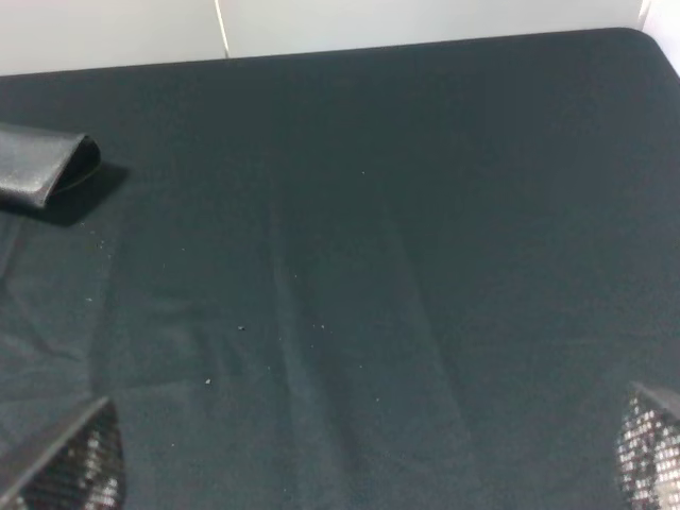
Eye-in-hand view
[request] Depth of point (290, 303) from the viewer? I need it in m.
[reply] That's 0.453 meters.
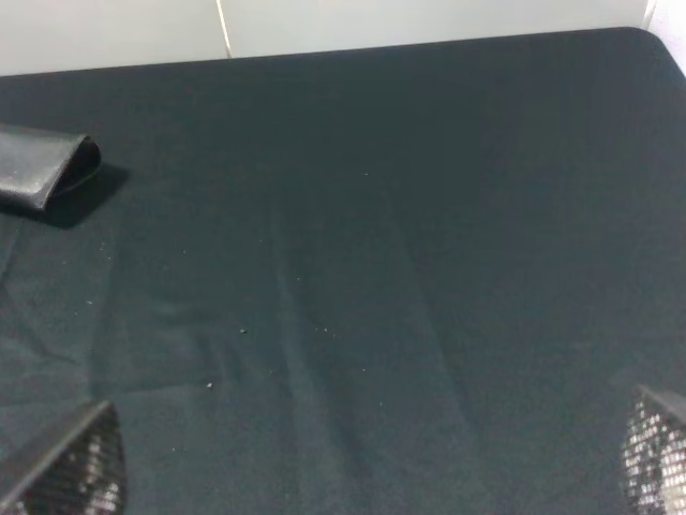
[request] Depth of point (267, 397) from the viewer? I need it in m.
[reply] That's 0.404 meters.
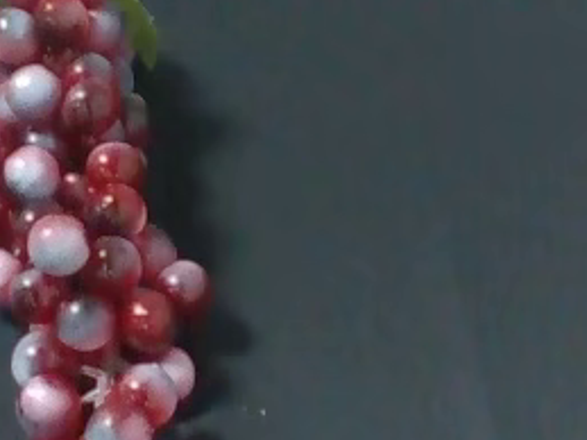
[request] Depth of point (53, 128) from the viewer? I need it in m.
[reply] That's 0.450 meters.
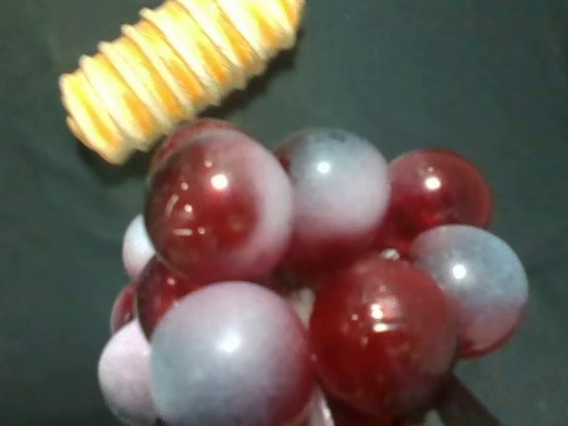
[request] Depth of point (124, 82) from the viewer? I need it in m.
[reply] That's 0.413 meters.
